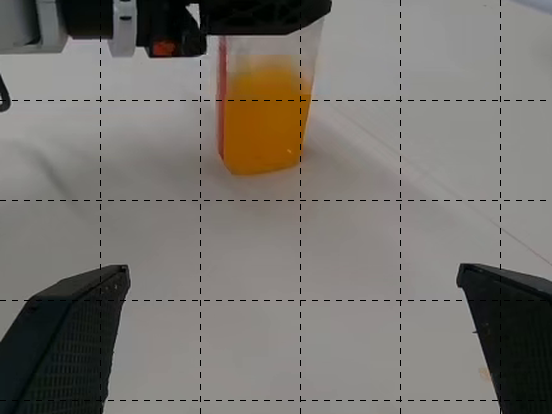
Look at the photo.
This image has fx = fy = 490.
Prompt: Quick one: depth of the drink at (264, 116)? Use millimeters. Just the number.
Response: 307

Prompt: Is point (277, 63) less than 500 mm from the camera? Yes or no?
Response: Yes

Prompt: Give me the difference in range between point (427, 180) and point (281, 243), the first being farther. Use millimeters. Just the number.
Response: 56

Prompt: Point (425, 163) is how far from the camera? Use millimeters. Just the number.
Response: 356

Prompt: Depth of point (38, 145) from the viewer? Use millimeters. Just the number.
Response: 346

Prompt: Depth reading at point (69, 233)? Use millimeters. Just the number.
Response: 279

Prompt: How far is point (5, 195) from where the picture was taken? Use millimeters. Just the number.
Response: 302

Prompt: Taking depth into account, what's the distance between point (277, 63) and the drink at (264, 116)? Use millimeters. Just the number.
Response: 38

